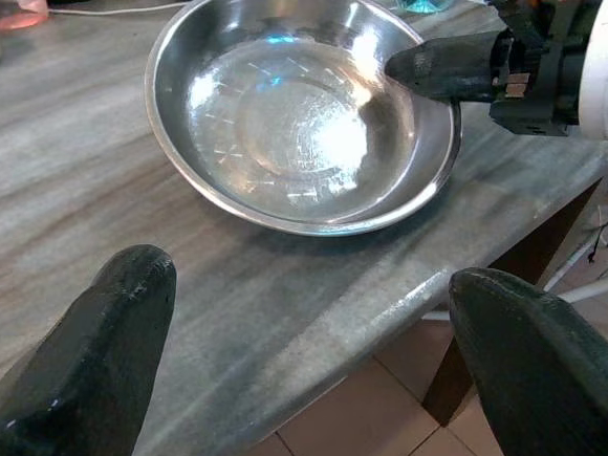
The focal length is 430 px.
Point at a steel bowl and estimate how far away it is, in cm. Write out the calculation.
Pixel: (277, 112)
Opposite edges: (150, 117), (459, 117)
Apparent size = 459 − 150 = 309 px
True size ≈ 15.7 cm
Distance from the camera = focal length × true size ÷ apparent size = 430 × 15.7 ÷ 309 = 21.8 cm
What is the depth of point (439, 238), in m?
0.194
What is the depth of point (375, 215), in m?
0.189
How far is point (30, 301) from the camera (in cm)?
17.2
